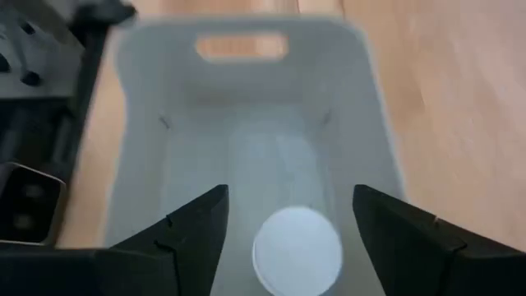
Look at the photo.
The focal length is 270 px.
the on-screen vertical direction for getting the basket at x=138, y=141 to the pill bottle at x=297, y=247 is down
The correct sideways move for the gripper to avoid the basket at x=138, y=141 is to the right.
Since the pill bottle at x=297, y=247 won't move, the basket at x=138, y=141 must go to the right in the image to meet it.
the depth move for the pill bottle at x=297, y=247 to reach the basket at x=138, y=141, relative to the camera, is farther
